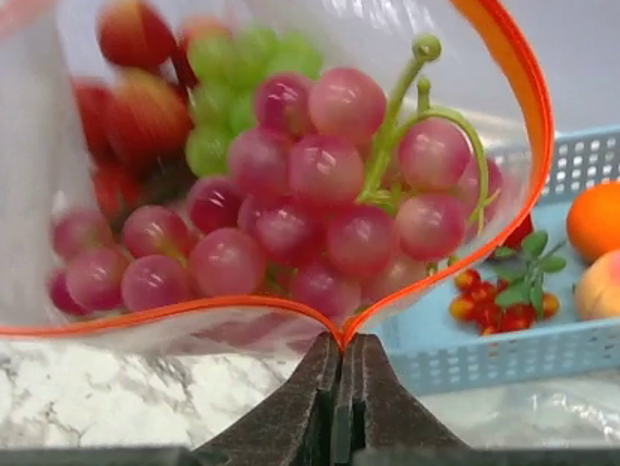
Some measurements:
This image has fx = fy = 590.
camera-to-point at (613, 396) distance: 43.4 cm
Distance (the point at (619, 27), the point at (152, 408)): 56.4 cm
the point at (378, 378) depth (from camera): 10.7 cm
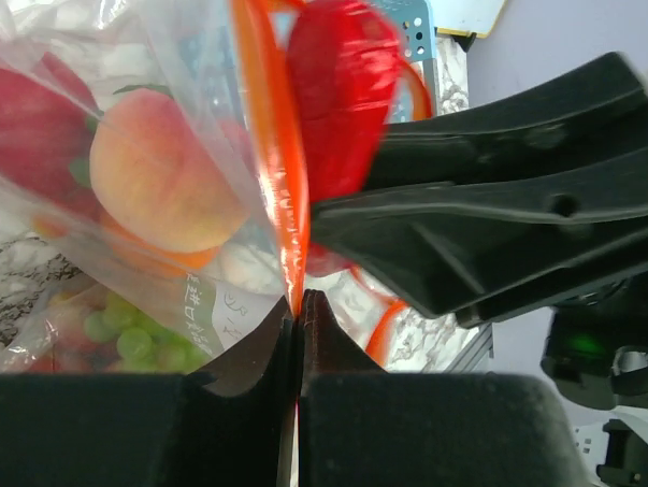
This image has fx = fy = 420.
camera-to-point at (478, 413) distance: 3.1 cm
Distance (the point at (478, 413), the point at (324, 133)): 10.9 cm
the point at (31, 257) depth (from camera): 27.0 cm
